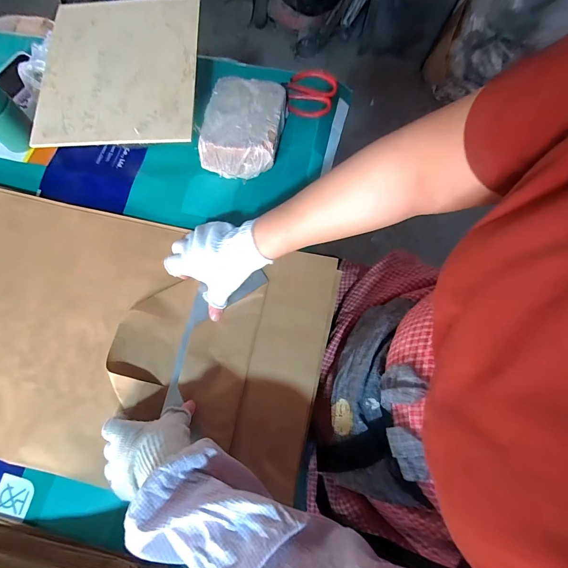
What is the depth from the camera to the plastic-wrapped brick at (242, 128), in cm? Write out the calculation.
Edges: (242, 77), (242, 180)
Physical size across the line of sight ≈ 16.2 cm
Size in pixels = 180 - 77 = 103 px
Focal length ≈ 310 px
Depth = focal length * physical size / size in pixels = 310 * 16.2 / 103 = 48.8 cm
